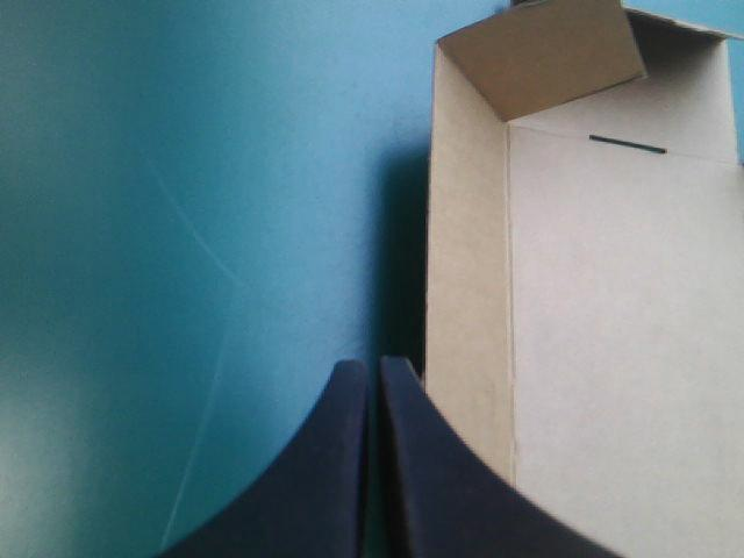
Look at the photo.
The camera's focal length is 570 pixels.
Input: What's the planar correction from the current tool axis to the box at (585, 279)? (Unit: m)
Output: right 0.135, then down 0.071
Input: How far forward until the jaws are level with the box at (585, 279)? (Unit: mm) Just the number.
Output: 225
